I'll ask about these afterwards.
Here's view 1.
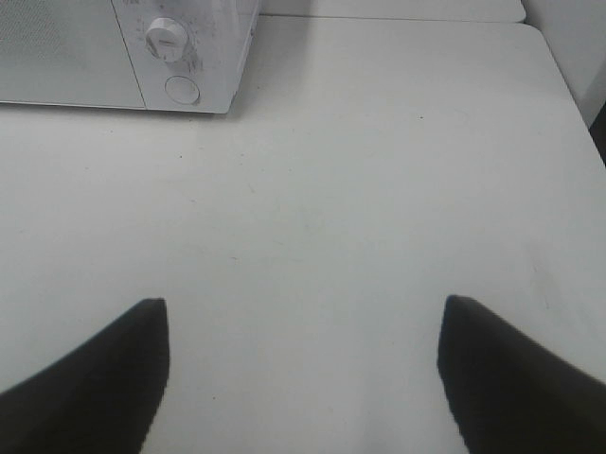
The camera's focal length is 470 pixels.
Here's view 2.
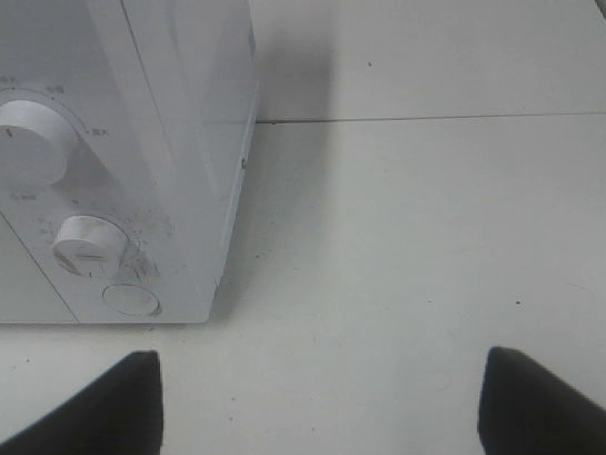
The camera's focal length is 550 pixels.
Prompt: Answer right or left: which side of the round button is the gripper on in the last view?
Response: Right

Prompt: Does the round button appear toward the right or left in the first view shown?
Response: Left

